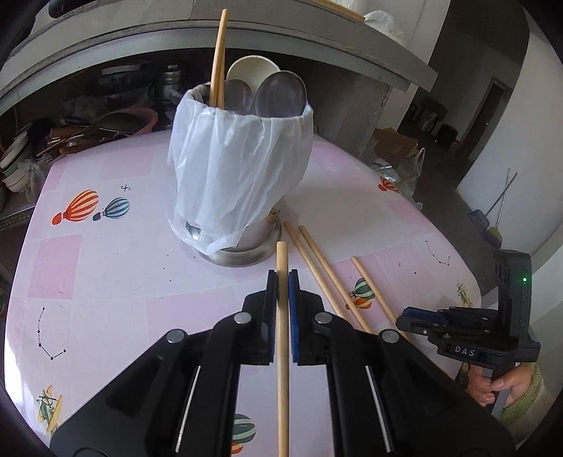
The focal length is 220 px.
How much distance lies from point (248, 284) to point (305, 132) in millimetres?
161

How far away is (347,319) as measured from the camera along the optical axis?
0.220m

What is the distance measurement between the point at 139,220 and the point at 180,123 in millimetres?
168

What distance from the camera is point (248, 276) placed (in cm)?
23.0

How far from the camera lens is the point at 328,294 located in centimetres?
23.4

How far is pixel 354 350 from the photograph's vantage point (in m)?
0.062

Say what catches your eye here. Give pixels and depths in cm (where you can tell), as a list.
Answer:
- white plastic bag [239, 165]: 13.1 cm
- cluttered shelf [88, 116]
- long wooden chopstick [282, 338]: 11.9 cm
- metal utensil holder [242, 246]

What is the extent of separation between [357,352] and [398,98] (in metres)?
1.533

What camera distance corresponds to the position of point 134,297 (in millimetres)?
177

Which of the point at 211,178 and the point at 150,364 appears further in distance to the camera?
the point at 211,178

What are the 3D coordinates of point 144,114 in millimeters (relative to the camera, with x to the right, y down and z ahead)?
(-401, -316, 470)

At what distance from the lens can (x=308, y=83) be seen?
57.9 cm

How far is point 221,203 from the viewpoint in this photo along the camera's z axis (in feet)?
0.476

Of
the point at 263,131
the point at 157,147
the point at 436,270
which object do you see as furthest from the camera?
the point at 157,147

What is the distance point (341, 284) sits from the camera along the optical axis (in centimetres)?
24.4

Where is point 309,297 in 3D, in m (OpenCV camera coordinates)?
(0.012, 0.034, 0.095)

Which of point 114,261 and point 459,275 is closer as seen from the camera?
point 114,261
